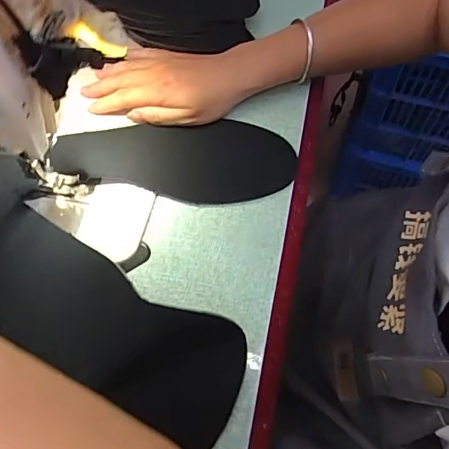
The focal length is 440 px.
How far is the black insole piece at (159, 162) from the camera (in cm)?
41.1
